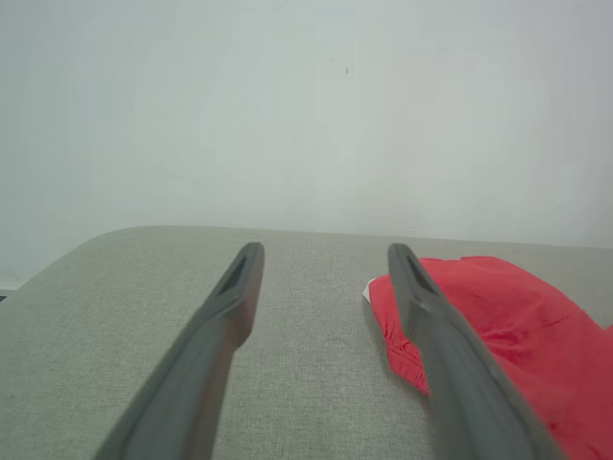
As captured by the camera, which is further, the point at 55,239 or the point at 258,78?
the point at 55,239

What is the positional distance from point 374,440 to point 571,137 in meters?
0.704

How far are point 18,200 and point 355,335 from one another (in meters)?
0.775

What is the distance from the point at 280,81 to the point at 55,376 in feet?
1.709

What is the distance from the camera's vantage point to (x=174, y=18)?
51.9 centimetres

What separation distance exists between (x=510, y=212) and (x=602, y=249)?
0.194m

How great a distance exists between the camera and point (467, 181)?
633 mm

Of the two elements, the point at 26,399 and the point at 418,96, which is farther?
the point at 418,96

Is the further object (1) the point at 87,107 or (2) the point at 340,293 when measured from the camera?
(1) the point at 87,107

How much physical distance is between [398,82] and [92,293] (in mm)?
568

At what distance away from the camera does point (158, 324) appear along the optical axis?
0.975 feet

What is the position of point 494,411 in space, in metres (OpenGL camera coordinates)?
(0.033, -0.032, -0.054)

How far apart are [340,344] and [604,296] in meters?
0.336

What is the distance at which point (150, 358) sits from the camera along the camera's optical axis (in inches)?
10.29

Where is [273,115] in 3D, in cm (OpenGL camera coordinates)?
(-6.0, 21.9, -58.4)

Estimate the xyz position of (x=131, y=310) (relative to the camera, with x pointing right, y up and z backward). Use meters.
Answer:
(-0.172, -0.079, -0.315)

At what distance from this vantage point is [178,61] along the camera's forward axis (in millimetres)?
547

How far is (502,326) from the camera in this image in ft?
0.785

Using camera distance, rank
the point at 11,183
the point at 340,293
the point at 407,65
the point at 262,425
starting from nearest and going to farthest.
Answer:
the point at 262,425 < the point at 340,293 < the point at 407,65 < the point at 11,183

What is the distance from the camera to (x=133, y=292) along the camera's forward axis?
13.42 inches

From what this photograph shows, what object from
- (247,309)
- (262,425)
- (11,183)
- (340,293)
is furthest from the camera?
(11,183)

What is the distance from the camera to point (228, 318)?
0.078 metres

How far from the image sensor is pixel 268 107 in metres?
0.578
